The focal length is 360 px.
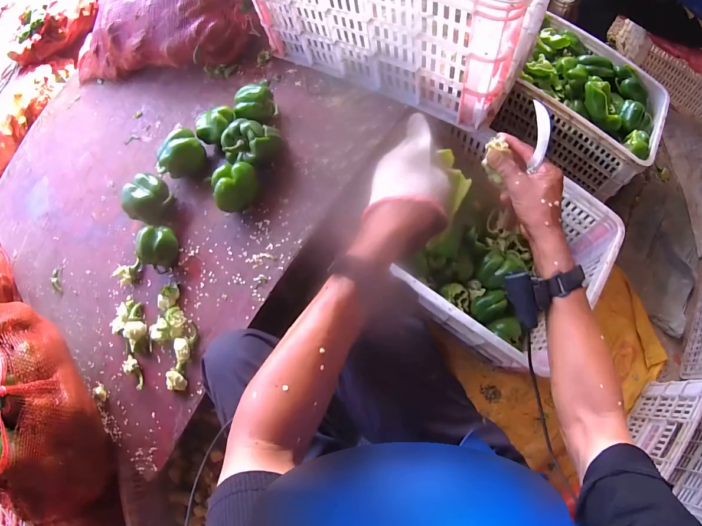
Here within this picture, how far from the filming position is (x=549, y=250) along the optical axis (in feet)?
1.225

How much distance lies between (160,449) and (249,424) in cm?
40.2

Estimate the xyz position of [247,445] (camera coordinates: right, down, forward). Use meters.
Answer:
(-0.093, 0.159, 0.281)

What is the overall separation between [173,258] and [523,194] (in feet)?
1.828

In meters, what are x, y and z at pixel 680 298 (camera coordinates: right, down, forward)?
(0.935, 0.106, 0.713)

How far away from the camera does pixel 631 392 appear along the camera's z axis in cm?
66.8

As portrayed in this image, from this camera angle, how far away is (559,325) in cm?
36.7

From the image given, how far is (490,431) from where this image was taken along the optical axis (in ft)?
1.350

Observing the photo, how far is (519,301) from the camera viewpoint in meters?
0.398

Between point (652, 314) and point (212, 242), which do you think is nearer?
point (212, 242)

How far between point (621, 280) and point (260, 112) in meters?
0.944

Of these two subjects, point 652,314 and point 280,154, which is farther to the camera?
point 652,314

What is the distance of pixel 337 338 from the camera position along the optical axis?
327 mm

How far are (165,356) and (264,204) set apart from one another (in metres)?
0.321

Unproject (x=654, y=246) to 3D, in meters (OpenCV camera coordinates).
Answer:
(0.860, -0.046, 0.765)

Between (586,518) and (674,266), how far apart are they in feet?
2.935

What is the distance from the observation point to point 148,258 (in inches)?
21.74

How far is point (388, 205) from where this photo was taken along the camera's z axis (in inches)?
13.69

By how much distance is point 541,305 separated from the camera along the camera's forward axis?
1.225 feet

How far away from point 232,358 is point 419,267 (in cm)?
42.6
